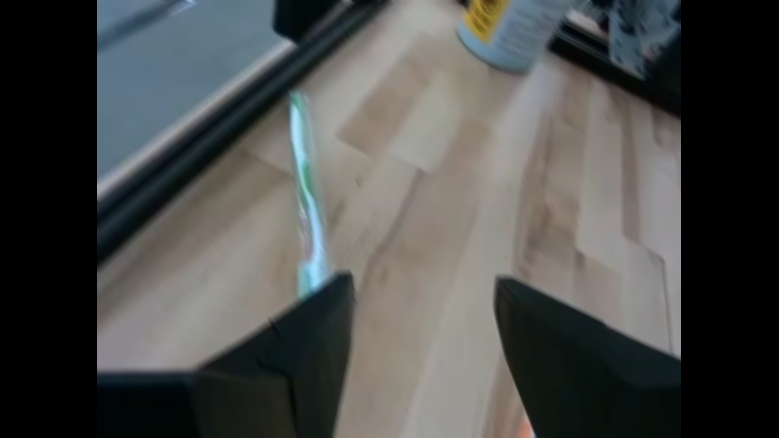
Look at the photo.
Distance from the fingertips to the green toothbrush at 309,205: 16 centimeters.
